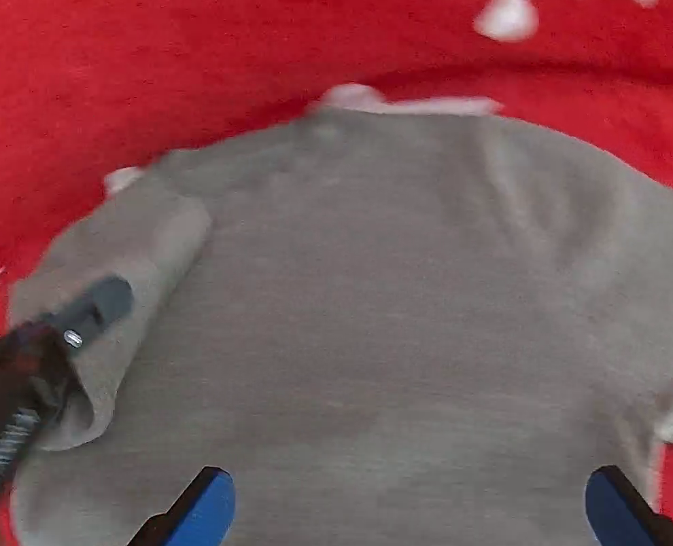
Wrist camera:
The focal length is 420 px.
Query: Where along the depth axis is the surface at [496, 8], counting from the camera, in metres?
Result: Its depth is about 0.171 metres.
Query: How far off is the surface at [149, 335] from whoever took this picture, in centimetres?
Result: Roughly 20.9 centimetres.
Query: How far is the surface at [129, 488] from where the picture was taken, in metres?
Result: Maybe 0.166 metres.
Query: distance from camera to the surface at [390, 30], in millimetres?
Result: It's roughly 186 millimetres from the lens.
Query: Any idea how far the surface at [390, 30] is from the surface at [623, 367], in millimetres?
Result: Around 194 millimetres, point to point.
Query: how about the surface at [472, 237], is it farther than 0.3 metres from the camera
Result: Nope
